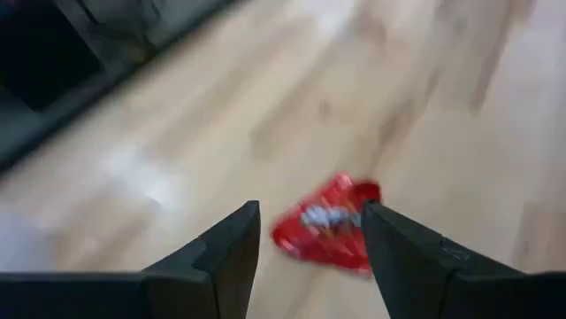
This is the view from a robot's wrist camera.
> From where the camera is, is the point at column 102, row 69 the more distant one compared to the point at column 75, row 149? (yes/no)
yes
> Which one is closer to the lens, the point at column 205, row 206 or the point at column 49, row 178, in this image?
the point at column 205, row 206
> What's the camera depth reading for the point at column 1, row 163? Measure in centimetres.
30.9 cm
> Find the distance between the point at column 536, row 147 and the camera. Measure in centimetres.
20.3 cm
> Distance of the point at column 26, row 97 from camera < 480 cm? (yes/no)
yes
